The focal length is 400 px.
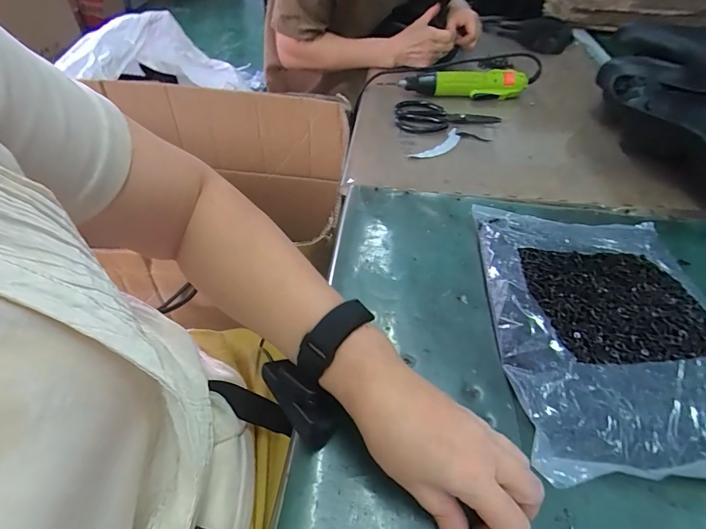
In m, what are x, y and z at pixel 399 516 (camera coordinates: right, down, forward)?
(0.032, 0.173, 0.275)

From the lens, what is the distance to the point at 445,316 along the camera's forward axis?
0.396 m

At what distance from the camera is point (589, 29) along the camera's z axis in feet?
3.638

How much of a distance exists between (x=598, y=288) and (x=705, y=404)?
0.123 metres

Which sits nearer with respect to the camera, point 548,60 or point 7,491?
point 7,491

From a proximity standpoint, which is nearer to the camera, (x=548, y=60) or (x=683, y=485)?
(x=683, y=485)

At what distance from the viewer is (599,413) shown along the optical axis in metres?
0.302

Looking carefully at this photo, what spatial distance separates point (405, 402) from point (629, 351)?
216 mm

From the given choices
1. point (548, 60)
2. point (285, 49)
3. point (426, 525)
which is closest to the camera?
point (426, 525)

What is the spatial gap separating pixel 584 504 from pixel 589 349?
0.122 metres

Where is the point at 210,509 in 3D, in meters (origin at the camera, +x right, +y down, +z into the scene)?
(-0.095, 0.163, 0.265)

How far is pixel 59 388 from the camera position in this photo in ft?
0.454

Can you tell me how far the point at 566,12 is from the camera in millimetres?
1061

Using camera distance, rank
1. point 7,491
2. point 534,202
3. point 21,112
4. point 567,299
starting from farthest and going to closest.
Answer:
point 534,202 > point 567,299 > point 21,112 > point 7,491

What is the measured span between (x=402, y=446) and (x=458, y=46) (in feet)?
2.641

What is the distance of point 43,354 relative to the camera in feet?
0.446

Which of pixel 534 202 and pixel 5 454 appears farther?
pixel 534 202

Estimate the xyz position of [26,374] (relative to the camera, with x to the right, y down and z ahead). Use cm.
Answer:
(-10.7, 3.6, 13.1)

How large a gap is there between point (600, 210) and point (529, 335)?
26.9cm

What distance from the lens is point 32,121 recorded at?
0.610 ft

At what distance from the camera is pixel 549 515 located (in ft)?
0.915

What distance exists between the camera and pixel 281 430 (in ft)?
1.205

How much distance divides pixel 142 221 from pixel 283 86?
75.5cm
